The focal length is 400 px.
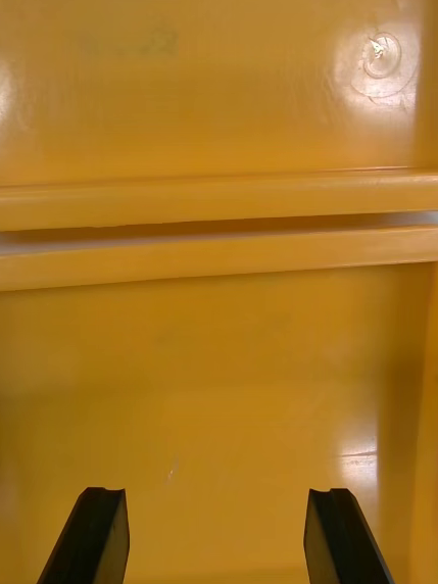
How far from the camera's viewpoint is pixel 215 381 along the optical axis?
24.9cm

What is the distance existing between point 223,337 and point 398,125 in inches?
6.02

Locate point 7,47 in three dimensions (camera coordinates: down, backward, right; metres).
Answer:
(-0.122, -0.202, -0.105)

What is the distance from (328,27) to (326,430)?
0.761 ft

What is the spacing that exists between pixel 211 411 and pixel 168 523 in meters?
0.091

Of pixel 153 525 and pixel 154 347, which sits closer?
pixel 154 347

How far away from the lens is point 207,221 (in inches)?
6.61

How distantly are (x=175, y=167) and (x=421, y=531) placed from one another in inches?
11.49

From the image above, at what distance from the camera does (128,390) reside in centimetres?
24.8

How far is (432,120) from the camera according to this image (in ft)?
0.720

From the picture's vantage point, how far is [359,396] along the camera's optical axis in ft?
0.840

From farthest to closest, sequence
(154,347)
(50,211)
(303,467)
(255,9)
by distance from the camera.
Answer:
(303,467)
(154,347)
(255,9)
(50,211)

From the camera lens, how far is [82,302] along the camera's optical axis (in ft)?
0.767

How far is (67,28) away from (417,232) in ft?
0.629

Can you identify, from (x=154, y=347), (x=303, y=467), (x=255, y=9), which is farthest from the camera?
(x=303, y=467)

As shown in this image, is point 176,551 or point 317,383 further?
point 176,551

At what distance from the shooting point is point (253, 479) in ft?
0.876

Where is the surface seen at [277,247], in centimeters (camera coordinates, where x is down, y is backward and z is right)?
(-1.8, -16.7, 2.4)

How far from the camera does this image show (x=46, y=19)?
0.200 meters

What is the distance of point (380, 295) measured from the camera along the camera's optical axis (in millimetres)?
240

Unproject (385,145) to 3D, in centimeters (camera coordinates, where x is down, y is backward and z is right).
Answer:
(-8.0, -22.1, 9.1)

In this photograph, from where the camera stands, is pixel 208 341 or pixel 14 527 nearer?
pixel 208 341
